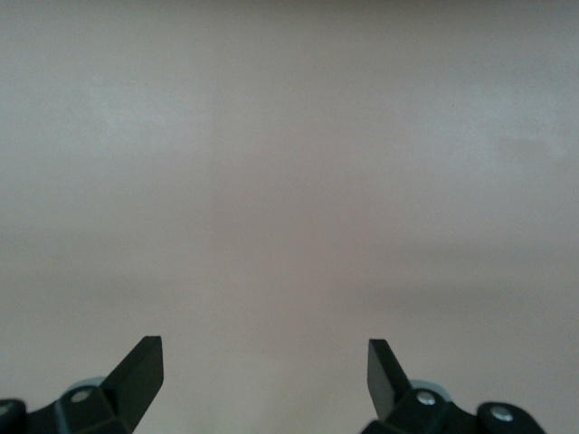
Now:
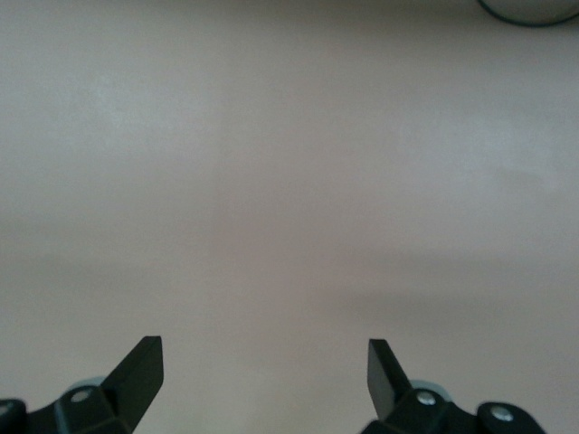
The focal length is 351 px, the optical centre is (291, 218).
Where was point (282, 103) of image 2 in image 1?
[273, 88]
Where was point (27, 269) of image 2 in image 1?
[37, 272]
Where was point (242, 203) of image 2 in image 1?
[240, 192]
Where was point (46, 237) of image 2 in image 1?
[52, 239]
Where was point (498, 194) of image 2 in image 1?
[502, 164]
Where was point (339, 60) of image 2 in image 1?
[327, 39]
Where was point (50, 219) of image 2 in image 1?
[54, 221]
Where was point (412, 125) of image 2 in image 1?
[407, 99]
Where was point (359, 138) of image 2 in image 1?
[353, 117]
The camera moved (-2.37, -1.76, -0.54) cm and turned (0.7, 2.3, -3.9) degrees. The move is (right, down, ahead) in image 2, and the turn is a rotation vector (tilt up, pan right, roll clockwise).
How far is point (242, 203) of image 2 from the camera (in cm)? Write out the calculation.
Same point in image 1: (240, 192)
Lens distortion: small
Corrected for the turn = (240, 192) rotated by (-0.7, -2.3, 3.9) degrees = (227, 192)
Shift in x = 227 − 242 = -15 px
Pixels from centre = 227 − 291 = -64 px
Depth = (focal length × move right − pixels from centre × move ahead) ÷ shift = (351 × (-2.37) − (-64) × (-0.54)) ÷ (-15) = (-831.87 − 34.56) ÷ (-15) = -866.43 ÷ (-15) = 57.8 cm
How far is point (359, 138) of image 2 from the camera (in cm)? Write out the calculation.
Same point in image 1: (353, 117)
Lens distortion: small
Corrected for the turn = (353, 117) rotated by (-0.7, -2.3, 3.9) degrees = (345, 126)
Shift in x = 345 − 359 = -14 px
Pixels from centre = 345 − 291 = 54 px
Depth = (focal length × move right − pixels from centre × move ahead) ÷ shift = (351 × (-2.37) − 54 × (-0.54)) ÷ (-14) = (-831.87 − (-29.16)) ÷ (-14) = -802.71 ÷ (-14) = 57.3 cm
